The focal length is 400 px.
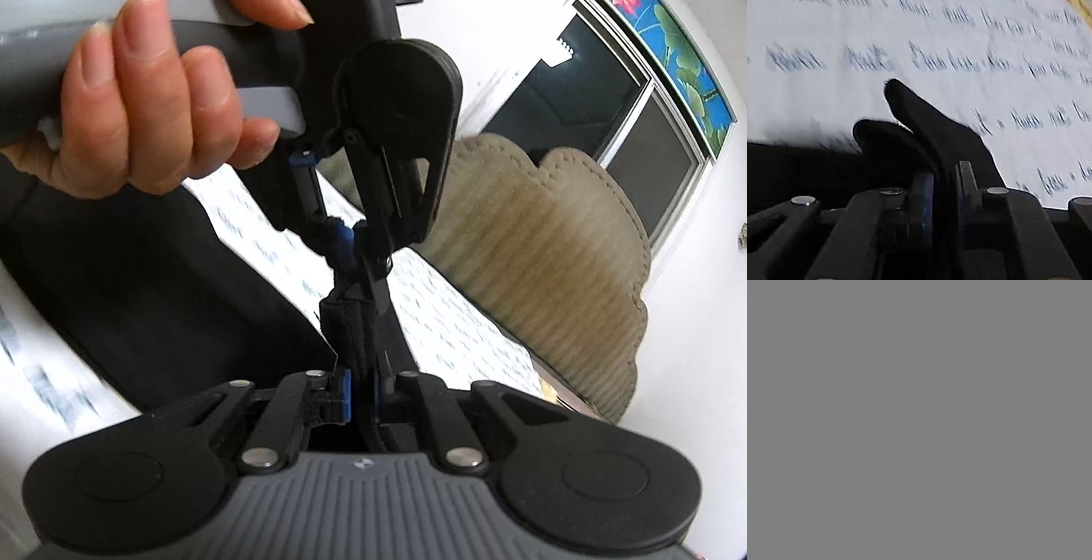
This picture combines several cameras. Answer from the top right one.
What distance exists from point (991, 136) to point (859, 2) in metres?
0.160

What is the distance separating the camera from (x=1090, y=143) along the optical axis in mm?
430

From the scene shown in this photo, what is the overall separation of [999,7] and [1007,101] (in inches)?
6.41

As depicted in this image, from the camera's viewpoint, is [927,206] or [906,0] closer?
[927,206]

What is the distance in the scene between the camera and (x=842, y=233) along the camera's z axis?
83 millimetres

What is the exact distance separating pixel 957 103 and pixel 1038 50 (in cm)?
19.5

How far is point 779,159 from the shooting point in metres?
0.211

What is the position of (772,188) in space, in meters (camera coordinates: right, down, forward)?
(-0.076, 0.027, 0.199)

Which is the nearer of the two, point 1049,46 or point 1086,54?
point 1049,46

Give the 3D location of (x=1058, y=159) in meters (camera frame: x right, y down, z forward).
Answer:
(0.136, 0.022, 0.379)

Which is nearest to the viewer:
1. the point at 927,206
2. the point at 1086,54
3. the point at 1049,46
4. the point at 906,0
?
the point at 927,206

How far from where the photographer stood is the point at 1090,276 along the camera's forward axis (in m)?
0.075

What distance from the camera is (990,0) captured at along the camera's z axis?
0.468 m

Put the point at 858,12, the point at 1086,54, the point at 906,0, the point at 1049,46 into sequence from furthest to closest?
the point at 1086,54
the point at 1049,46
the point at 906,0
the point at 858,12

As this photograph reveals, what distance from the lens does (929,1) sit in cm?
38.7

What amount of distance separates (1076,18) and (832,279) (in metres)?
0.673

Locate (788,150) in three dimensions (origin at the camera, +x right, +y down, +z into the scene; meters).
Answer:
(-0.074, 0.007, 0.220)

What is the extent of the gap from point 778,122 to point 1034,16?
0.414m

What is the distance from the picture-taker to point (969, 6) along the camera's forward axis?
0.429m

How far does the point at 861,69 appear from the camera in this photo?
0.292 meters

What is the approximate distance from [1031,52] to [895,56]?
0.210m

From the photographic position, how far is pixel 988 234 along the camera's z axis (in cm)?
10.1
